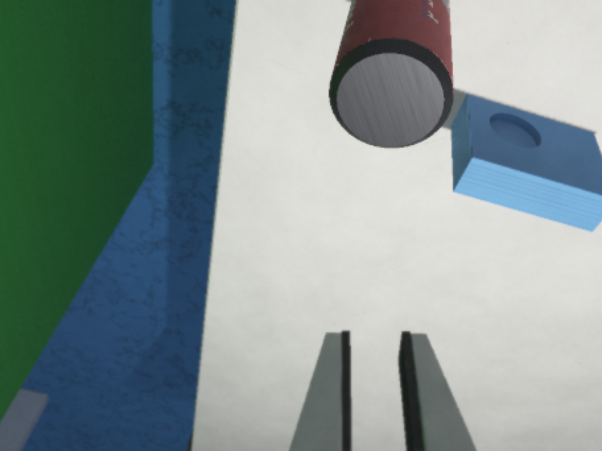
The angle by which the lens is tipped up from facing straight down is 46°.
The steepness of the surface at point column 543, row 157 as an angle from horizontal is 90°.
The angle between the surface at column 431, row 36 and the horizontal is 90°.
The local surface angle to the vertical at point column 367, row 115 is 90°.
